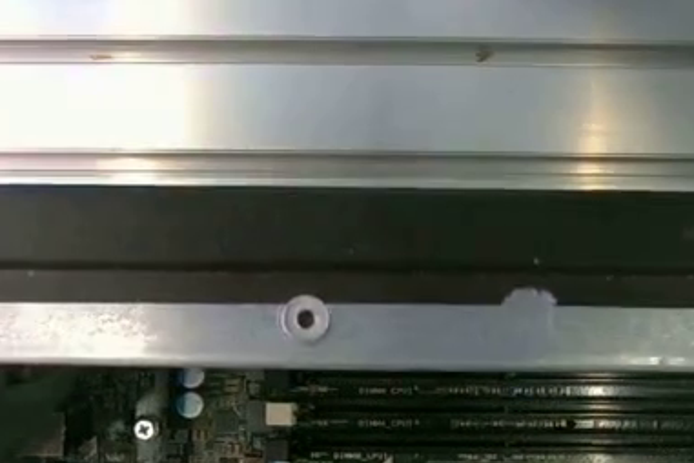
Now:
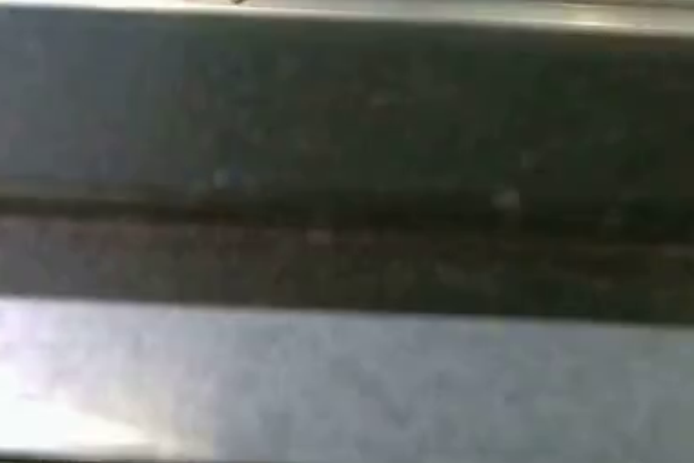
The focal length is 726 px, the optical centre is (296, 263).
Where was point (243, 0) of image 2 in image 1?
[490, 58]
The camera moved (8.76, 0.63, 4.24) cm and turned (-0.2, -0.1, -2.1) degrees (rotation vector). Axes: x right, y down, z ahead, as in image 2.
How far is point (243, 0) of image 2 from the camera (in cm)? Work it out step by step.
Same point in image 1: (490, 58)
Lens distortion: small
Without the rotation = (490, 58) rotated by (0.2, 0.1, 2.1) degrees = (499, 62)
Shift in x = 499 − 243 = 256 px
Pixels from centre = 499 − 296 = 203 px
Depth = (focal length × move right − pixels from centre × move ahead) ÷ shift = (726 × 8.76 − 203 × 4.24) ÷ 256 = (6359.76 − 860.72) ÷ 256 = 5499.04 ÷ 256 = 21.5 cm
